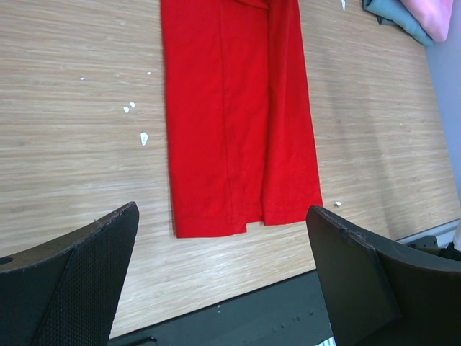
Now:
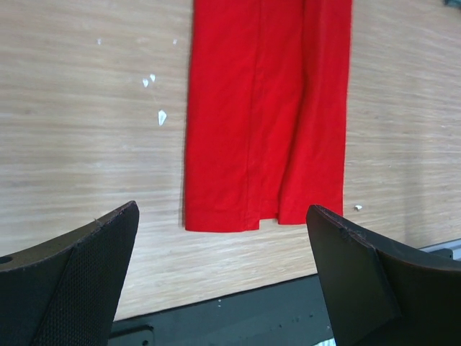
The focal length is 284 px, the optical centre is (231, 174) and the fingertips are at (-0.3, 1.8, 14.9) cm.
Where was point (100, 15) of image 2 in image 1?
[81, 57]
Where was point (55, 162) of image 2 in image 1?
[49, 186]
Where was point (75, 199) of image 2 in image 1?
[70, 219]
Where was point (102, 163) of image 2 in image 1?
[93, 184]
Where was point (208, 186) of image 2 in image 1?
[194, 195]
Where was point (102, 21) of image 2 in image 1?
[83, 61]
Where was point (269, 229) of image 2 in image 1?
[256, 232]
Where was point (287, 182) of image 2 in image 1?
[267, 186]
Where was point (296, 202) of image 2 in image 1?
[278, 204]
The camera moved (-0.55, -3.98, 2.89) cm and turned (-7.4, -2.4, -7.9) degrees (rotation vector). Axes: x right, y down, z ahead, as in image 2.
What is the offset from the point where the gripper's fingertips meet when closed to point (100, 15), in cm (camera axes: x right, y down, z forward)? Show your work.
In image 1: (81, 57)
Lens distortion: small
Corrected for the turn = (81, 57) rotated by (7.4, 2.4, 7.9) degrees = (107, -6)
Disparity in y = -6 - 15 = -21 px
Pixels from centre = -6 - 174 = -180 px
Depth = (focal length · move down - pixels from centre · move ahead) / disparity = (284 · (-3.98) - (-180) · 2.89) / (-21) = (-1130.32 - (-520.2)) / (-21) = -610.12 / (-21) = 29.1 cm
Right of the camera ≈ -13.6 cm
Down from the camera ≈ -16.6 cm
Offset = (right, down, depth) - fingertips = (-13.6, -16.6, 29.1) - (-0.3, 1.8, 14.9) = (-13.3, -18.4, 14.2) cm
Is that point where the fingertips would close? no
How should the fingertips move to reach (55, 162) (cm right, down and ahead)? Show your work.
In image 1: (49, 186)
Lens distortion: small
Corrected for the turn = (49, 186) rotated by (7.4, 2.4, 7.9) degrees = (66, 126)
Disparity in y = 126 - 162 = -36 px
Pixels from centre = 126 - 174 = -48 px
Depth = (focal length · move down - pixels from centre · move ahead) / disparity = (284 · (-3.98) - (-48) · 2.89) / (-36) = (-1130.32 - (-138.72)) / (-36) = -991.6 / (-36) = 27.5 cm
Right of the camera ≈ -17.3 cm
Down from the camera ≈ -1.2 cm
Offset = (right, down, depth) - fingertips = (-17.3, -1.2, 27.5) - (-0.3, 1.8, 14.9) = (-17.0, -3.0, 12.6) cm
Is that point where the fingertips would close? no
